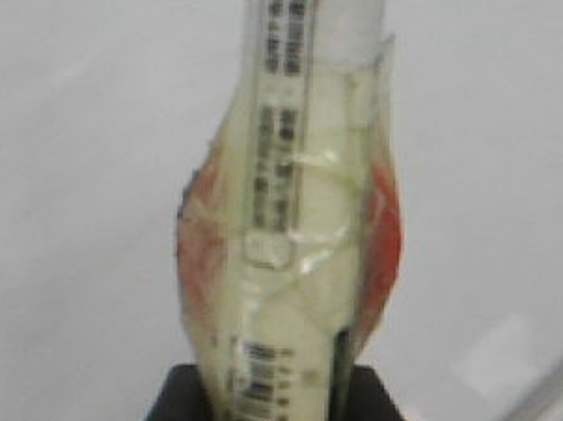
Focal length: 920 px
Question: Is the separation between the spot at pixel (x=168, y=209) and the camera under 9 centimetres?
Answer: no

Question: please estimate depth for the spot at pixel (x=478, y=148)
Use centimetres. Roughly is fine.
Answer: It's roughly 24 centimetres from the lens.

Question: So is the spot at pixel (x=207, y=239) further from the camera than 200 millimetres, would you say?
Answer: no

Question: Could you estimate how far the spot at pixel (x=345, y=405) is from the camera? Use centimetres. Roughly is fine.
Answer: 10 centimetres, roughly.

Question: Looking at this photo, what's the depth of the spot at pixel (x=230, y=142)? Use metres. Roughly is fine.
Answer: Roughly 0.10 metres.

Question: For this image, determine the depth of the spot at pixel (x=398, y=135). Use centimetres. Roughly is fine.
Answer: Looks like 23 centimetres.

